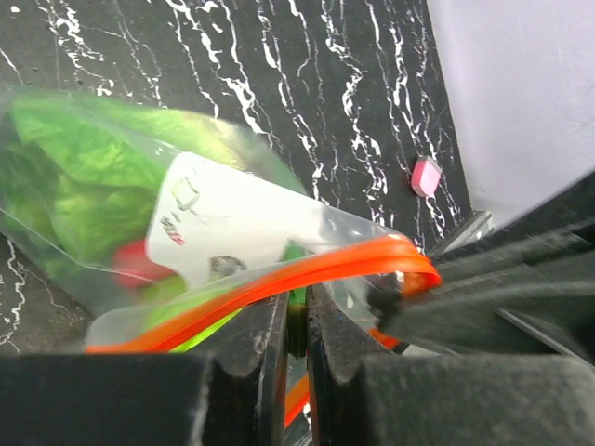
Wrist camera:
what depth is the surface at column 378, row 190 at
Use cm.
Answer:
55.6
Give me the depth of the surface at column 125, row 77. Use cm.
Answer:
33.7
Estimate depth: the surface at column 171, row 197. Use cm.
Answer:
13.9
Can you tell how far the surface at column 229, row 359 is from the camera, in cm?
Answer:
6.9
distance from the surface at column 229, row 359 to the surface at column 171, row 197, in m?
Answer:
0.084
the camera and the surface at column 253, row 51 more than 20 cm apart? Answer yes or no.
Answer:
Yes.
